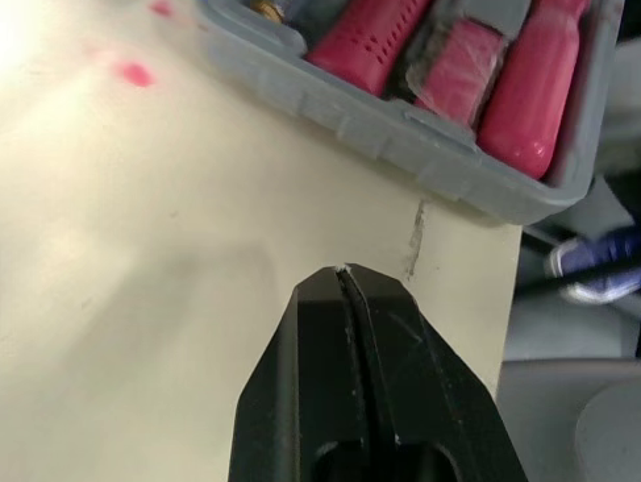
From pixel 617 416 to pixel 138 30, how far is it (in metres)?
0.226

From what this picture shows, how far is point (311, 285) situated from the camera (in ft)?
0.279

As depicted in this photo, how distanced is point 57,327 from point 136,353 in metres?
0.018

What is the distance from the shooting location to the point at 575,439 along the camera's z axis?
22.2 cm

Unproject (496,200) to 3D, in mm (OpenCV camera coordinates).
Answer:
(49, -11, 145)

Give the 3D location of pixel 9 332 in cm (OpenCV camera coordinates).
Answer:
(-6.4, 1.9, 10.2)

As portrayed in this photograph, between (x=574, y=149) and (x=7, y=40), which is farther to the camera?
(x=574, y=149)

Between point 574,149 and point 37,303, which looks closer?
point 37,303

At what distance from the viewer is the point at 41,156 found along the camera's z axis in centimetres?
11.7

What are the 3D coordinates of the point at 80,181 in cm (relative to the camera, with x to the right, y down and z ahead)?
(-5.6, -1.4, 11.8)

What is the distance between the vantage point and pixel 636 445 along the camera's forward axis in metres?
0.204

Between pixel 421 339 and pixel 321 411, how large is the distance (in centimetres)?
1.9

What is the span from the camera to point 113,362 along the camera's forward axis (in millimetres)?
105

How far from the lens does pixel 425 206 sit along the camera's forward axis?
0.147m

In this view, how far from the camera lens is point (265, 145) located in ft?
0.450

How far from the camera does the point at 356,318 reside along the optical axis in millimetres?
74

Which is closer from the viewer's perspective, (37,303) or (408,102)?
(37,303)

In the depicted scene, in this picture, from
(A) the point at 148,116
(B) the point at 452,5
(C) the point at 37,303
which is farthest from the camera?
(B) the point at 452,5

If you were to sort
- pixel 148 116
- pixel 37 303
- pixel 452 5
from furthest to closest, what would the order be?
pixel 452 5 → pixel 148 116 → pixel 37 303

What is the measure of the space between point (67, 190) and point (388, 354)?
0.087 meters

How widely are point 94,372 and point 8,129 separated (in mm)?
61

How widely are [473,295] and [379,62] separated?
2.64 inches

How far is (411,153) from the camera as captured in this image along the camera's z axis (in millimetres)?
139
